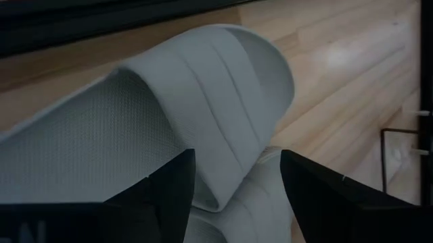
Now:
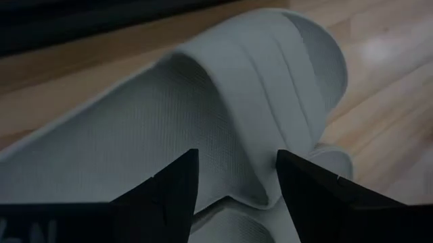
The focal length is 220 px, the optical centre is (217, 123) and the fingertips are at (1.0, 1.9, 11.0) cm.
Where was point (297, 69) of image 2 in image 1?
[242, 81]
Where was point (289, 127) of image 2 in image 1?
[237, 135]
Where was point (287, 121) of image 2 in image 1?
[235, 129]
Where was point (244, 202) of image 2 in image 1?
[198, 206]
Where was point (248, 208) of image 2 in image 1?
[202, 212]
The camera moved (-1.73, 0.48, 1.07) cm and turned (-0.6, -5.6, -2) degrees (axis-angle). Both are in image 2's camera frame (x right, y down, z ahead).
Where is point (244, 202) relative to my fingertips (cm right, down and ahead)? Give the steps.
Match in image 1: (198, 206)
Lens distortion: small
Without the rotation = (198, 206) rotated by (0.6, 5.6, 2) degrees = (217, 203)
Disparity in x = 217 - 244 = -27 px
Pixels from centre = 217 - 217 = 0 px
Depth = (focal length · move right - pixels from centre · move ahead) / disparity = (220 · (-1.73) - 0 · 1.07) / (-27) = (-380.6 - 0) / (-27) = -380.6 / (-27) = 14.1 cm
Right of the camera = (x - centre x) · depth / focal length = (244 - 217) · 14.1 / 220 = 1.7 cm
Down from the camera = (y - centre y) · depth / focal length = (202 - 123) · 14.1 / 220 = 5.1 cm
Offset = (right, down, depth) - fingertips = (1.7, 5.1, 14.1) - (1.0, 1.9, 11.0) = (0.7, 3.2, 3.1) cm
Would closing now pinch that exact spot? no
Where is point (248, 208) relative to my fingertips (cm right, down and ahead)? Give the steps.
Match in image 1: (202, 212)
Lens distortion: small
Without the rotation = (202, 212) rotated by (0.6, 5.6, 2) degrees = (221, 209)
Disparity in x = 221 - 248 = -27 px
Pixels from centre = 221 - 217 = 4 px
Depth = (focal length · move right - pixels from centre · move ahead) / disparity = (220 · (-1.73) - 4 · 1.07) / (-27) = (-380.6 - 4.28) / (-27) = -384.88 / (-27) = 14.3 cm
Right of the camera = (x - centre x) · depth / focal length = (248 - 217) · 14.3 / 220 = 2.0 cm
Down from the camera = (y - centre y) · depth / focal length = (208 - 123) · 14.3 / 220 = 5.5 cm
Offset = (right, down, depth) - fingertips = (2.0, 5.5, 14.3) - (1.0, 1.9, 11.0) = (1.0, 3.6, 3.3) cm
Would closing now pinch that exact spot? no
